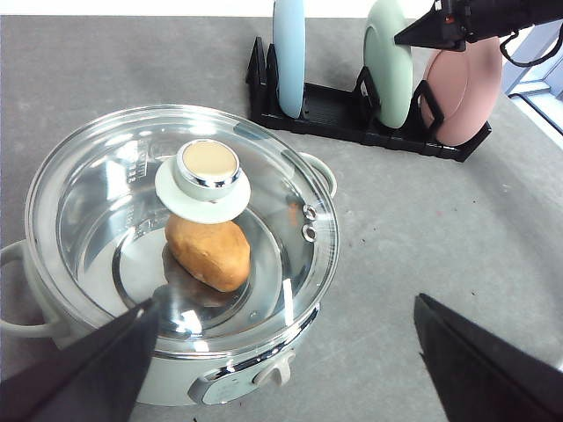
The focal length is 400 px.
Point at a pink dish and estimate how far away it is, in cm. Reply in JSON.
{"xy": [464, 79], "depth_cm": 61.1}
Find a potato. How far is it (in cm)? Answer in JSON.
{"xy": [212, 251], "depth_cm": 35.3}
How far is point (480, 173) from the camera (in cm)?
74.1
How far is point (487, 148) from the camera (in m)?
0.803
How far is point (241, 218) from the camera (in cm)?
44.7
